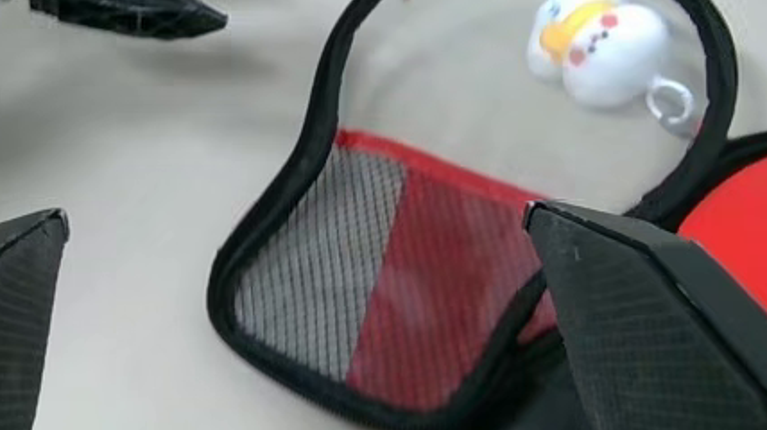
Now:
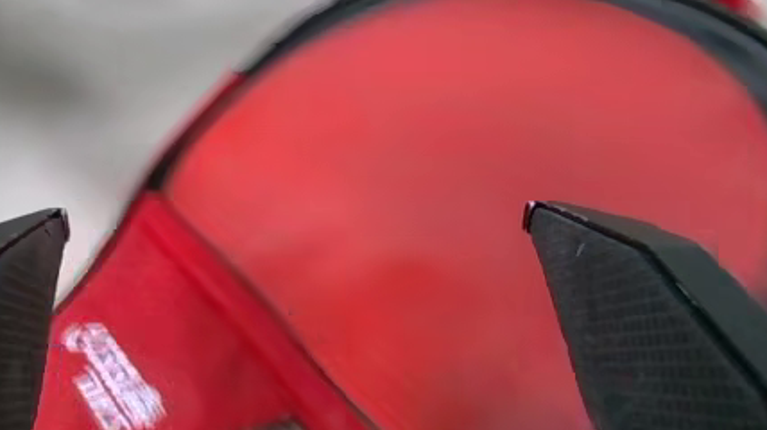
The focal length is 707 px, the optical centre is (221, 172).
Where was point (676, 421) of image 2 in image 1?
on the gripper
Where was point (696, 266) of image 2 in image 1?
on the gripper
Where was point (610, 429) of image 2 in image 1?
on the gripper
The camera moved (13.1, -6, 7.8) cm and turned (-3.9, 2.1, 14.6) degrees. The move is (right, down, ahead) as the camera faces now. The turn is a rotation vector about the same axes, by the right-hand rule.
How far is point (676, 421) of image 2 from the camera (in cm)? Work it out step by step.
Match in image 1: it moves with the camera, so can't triangulate
Depth ≈ 6.9 cm
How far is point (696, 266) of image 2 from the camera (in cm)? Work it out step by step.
Match in image 1: it moves with the camera, so can't triangulate
Depth ≈ 7.3 cm
